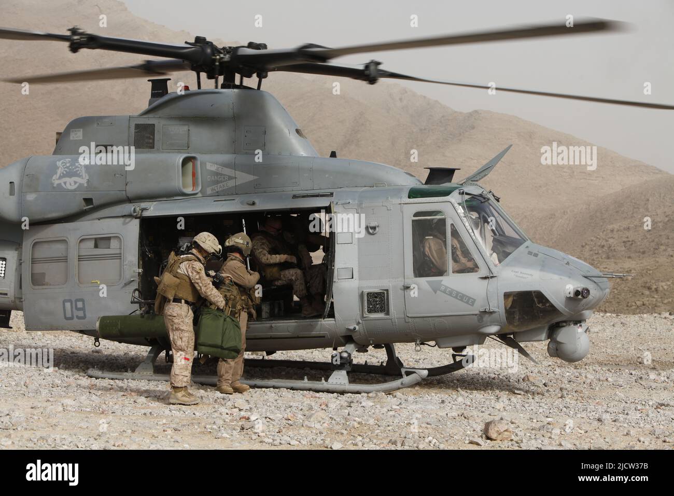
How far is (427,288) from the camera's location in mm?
8164

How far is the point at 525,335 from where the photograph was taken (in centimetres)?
836

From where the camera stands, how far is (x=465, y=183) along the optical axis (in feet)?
28.3

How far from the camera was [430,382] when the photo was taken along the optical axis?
30.8 ft

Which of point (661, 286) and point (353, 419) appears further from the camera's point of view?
point (661, 286)

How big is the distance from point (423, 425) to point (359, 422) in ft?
1.86

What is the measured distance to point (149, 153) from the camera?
922 centimetres

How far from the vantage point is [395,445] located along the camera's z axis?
19.7 feet

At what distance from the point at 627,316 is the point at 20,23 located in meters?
74.0

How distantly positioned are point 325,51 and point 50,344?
25.7 feet

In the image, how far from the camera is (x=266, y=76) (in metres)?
9.30

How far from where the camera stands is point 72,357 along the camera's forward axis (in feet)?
36.2

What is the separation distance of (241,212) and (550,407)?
3892mm

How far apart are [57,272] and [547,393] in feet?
19.5

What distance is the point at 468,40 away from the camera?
6.27 m

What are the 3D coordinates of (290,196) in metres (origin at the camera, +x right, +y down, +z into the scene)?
(-0.52, -0.57, 8.55)

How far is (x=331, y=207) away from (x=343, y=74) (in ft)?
4.70

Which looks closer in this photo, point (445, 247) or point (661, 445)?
point (661, 445)

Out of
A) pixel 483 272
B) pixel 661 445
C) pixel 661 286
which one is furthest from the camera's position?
pixel 661 286

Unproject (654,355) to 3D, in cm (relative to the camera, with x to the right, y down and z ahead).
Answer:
(524, 177, 1268)

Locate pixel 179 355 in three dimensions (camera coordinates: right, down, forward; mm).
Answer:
(-1595, 1090, 7785)

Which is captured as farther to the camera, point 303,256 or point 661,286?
point 661,286

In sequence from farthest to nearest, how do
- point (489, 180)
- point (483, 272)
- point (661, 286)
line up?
1. point (489, 180)
2. point (661, 286)
3. point (483, 272)
